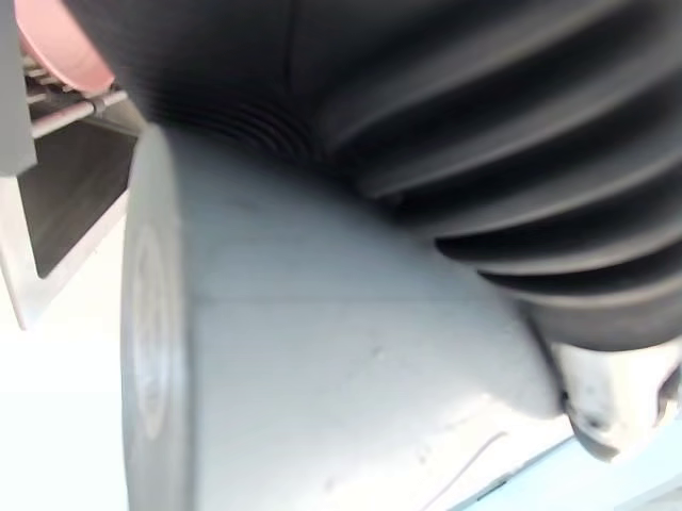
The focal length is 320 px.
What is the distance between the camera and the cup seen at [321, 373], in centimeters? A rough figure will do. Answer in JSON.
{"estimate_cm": 6}
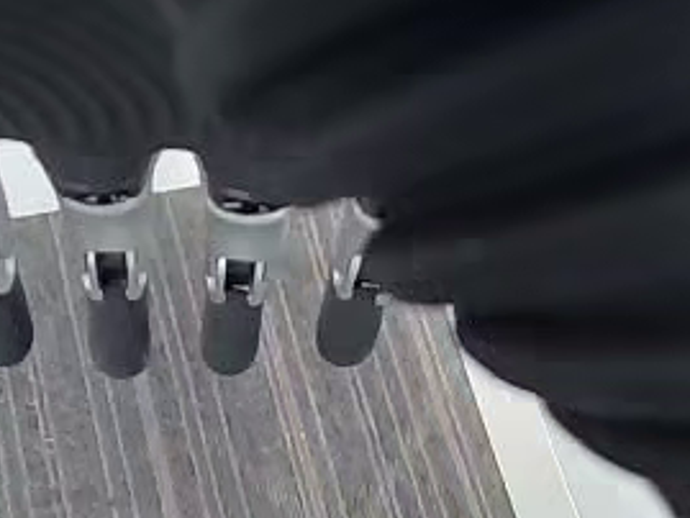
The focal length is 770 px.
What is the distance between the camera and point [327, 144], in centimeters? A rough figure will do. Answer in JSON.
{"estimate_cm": 7}
